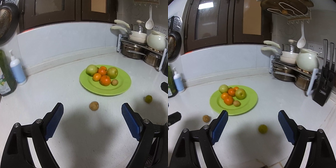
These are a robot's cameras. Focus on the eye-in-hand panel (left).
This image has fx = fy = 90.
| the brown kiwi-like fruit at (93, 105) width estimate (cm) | 3.0 |
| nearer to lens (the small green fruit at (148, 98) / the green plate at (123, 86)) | small green fruit |
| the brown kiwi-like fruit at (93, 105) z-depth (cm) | 23.9 |
